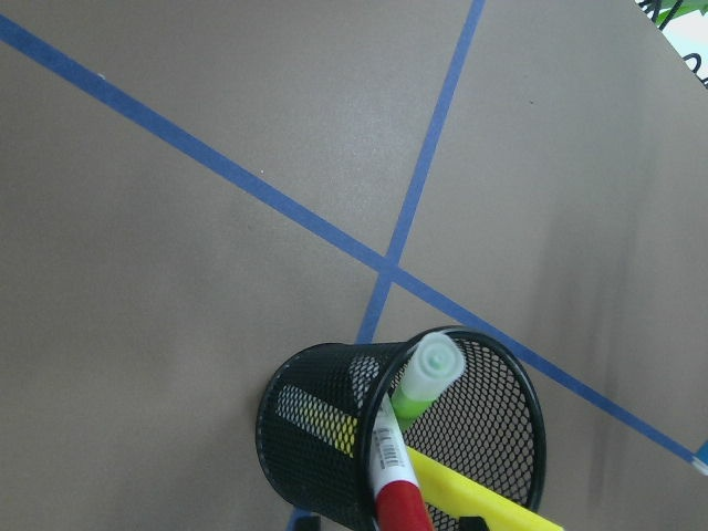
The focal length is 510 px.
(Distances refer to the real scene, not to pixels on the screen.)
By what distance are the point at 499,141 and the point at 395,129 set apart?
0.306 ft

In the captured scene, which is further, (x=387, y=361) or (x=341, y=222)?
(x=341, y=222)

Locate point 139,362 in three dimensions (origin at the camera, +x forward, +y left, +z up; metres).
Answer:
(0.220, 0.092, -0.041)

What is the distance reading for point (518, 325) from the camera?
34.8 centimetres

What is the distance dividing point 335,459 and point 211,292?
98mm

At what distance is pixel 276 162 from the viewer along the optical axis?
26.9 cm

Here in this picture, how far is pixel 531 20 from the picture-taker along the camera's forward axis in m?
0.41

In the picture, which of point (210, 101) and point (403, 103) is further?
point (403, 103)

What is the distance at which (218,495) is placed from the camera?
22.8 centimetres

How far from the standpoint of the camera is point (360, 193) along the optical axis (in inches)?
11.59

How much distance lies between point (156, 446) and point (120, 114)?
5.78 inches

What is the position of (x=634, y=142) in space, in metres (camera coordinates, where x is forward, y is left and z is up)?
(0.466, -0.255, 0.114)

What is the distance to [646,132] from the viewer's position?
0.48m

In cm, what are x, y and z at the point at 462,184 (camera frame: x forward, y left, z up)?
(34.0, -7.2, 5.5)

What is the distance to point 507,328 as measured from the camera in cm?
34.2

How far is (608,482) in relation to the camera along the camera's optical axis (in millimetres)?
375

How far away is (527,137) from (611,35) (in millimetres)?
182

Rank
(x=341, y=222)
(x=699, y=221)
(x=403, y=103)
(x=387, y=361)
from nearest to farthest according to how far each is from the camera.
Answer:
(x=387, y=361), (x=341, y=222), (x=403, y=103), (x=699, y=221)

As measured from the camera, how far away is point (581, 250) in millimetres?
399

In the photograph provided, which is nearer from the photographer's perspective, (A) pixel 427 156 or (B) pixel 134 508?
(B) pixel 134 508

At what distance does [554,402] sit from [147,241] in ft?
0.93

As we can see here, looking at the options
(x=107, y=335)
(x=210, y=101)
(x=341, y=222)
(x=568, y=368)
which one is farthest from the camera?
(x=568, y=368)

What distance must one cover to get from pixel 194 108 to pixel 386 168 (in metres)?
0.12
